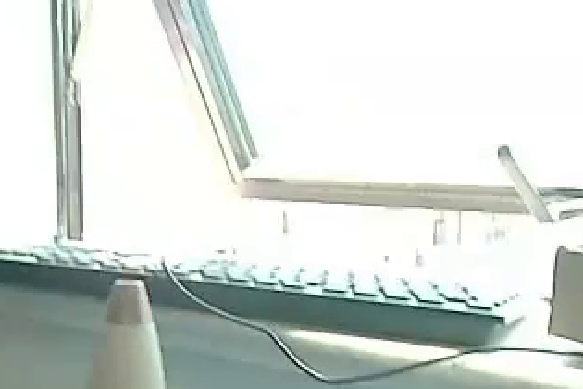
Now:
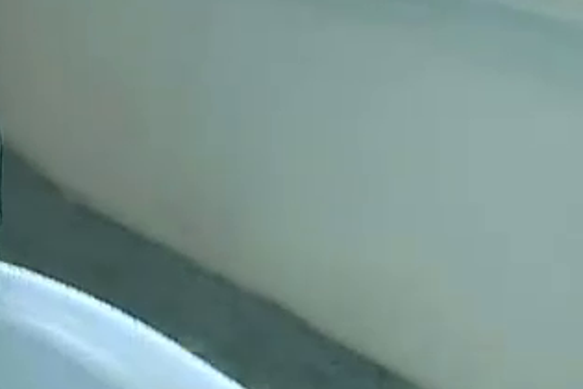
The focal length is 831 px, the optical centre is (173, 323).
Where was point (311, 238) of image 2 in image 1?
out of view
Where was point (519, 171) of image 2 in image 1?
out of view
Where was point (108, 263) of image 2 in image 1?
out of view
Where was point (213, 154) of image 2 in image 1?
out of view
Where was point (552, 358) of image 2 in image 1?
out of view
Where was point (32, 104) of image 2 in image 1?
out of view
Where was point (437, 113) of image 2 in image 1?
out of view
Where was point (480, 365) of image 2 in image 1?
out of view
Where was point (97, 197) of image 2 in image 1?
out of view
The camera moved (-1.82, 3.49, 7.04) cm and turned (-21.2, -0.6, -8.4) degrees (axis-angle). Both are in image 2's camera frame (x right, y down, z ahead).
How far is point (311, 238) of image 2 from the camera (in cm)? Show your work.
Same point in image 1: out of view, so can't triangulate
Depth: about 57.6 cm
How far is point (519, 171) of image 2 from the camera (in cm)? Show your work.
Same point in image 1: out of view, so can't triangulate
Depth: about 46.2 cm
